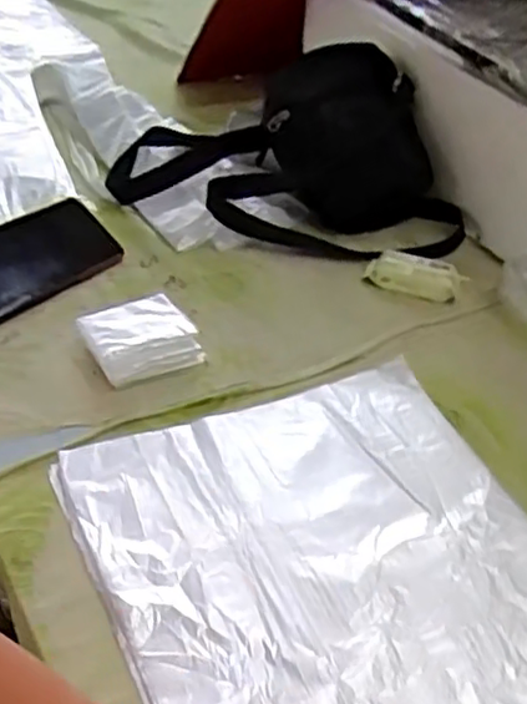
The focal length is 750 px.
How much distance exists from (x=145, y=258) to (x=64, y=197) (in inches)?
3.86

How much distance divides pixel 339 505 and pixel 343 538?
1.39 inches

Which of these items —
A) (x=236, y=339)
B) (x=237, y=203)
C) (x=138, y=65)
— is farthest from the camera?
(x=138, y=65)

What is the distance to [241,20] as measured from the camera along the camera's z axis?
107.3 cm

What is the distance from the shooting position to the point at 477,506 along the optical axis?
546 mm

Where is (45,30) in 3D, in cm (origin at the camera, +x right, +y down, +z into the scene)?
(-29.9, -42.7, 120.6)

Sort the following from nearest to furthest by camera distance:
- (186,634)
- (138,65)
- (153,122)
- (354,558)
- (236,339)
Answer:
1. (186,634)
2. (354,558)
3. (236,339)
4. (153,122)
5. (138,65)

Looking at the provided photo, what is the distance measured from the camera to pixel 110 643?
1.478 ft

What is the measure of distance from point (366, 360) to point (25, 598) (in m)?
0.358

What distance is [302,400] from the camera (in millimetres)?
637

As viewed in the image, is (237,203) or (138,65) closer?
(237,203)

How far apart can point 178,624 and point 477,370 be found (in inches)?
14.51

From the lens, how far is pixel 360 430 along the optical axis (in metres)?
0.607

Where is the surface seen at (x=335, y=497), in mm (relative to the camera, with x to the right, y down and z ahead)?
(54, 111, 548)

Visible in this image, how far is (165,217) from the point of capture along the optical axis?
0.866 meters

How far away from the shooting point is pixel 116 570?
48.4 cm

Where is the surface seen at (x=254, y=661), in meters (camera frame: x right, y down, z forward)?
(-0.006, 0.190, 0.434)

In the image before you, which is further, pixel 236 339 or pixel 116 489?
pixel 236 339

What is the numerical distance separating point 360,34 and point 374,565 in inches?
24.85

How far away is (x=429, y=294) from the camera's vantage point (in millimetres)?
771

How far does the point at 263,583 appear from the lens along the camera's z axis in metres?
0.483

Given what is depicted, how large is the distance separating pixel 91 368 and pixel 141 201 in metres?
0.273
